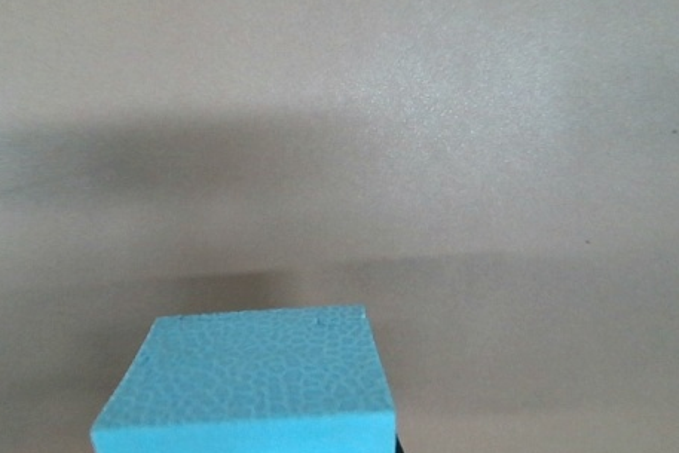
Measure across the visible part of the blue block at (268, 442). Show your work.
True size ≈ 5.8 cm
Edges: (94, 442), (394, 442)
Size in the image = 394 - 94 = 300 px
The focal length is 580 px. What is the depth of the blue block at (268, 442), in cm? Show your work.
Distance from the camera = focal length * true size / size in the image = 580 * 5.8 / 300 = 11.2 cm
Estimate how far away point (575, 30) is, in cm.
21.6
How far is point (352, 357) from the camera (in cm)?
13.3
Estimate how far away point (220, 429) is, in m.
0.108
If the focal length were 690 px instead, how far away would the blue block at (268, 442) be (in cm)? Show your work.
Distance from the camera = focal length * true size / size in the image = 690 * 5.8 / 300 = 13.3 cm
